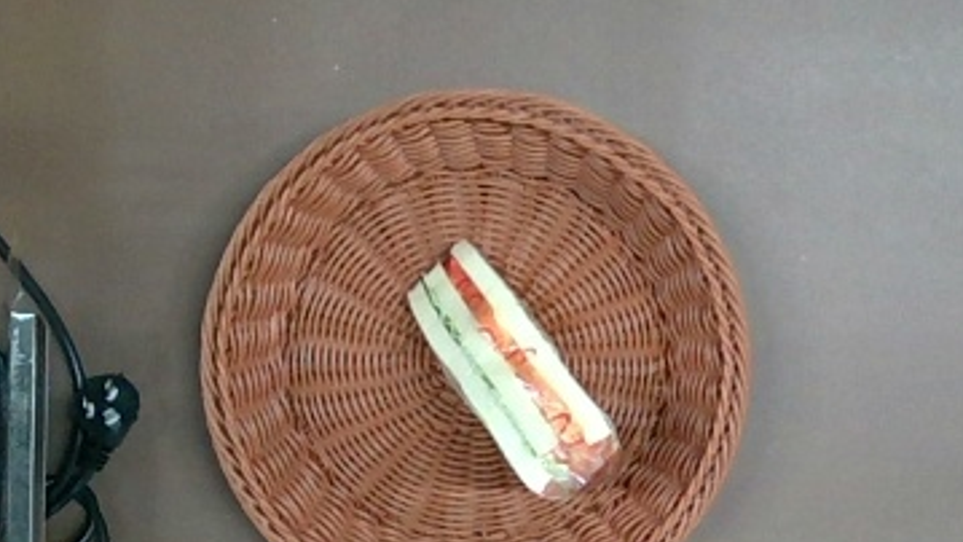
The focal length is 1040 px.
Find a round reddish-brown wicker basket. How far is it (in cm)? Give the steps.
Location: (328, 248)
Endpoints: (199, 362), (747, 362)
Span in pixels = 747 - 199 = 548 px
Actual span ≈ 29.1 cm
Distance from the camera = focal length * actual span / span in pixels = 1040 * 29.1 / 548 = 55.2 cm
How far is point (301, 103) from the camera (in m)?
0.58
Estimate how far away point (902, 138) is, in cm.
58.9
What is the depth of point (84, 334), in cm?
60.1
